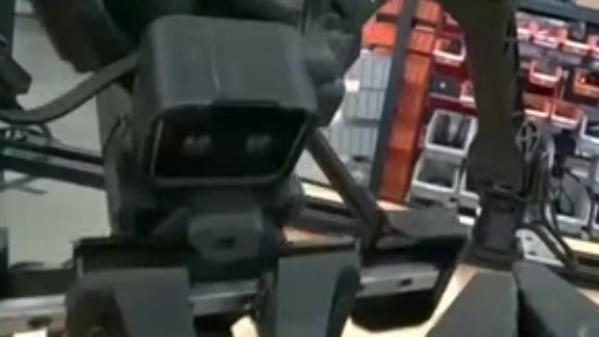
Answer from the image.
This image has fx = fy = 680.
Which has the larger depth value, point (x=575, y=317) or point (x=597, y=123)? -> point (x=597, y=123)
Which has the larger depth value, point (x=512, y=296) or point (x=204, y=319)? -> point (x=204, y=319)
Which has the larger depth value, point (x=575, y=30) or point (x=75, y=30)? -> point (x=575, y=30)
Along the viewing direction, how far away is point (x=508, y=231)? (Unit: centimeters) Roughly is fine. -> 72
